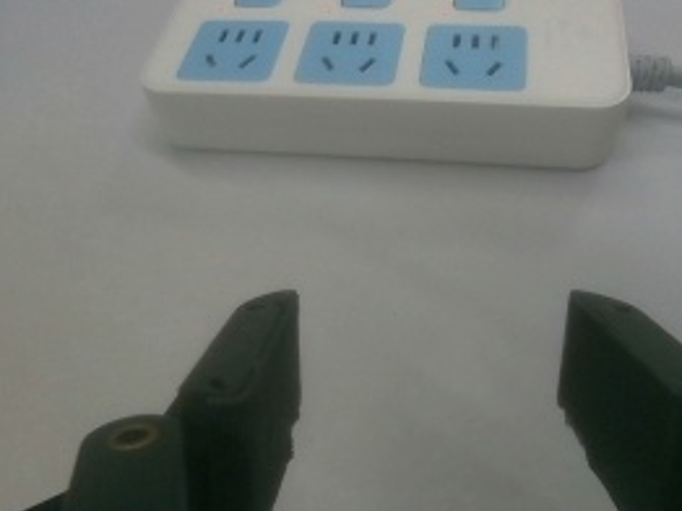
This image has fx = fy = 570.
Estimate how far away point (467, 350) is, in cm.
16.8
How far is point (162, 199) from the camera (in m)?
0.206
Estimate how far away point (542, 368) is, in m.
0.164
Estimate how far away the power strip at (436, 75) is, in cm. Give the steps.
True span ≈ 16.3 cm
Opposite edges: (144, 75), (628, 75)
Span in pixels = 628 - 144 = 484 px
Distance from the camera = focal length · true span / span in pixels = 570 · 16.3 / 484 = 19.2 cm
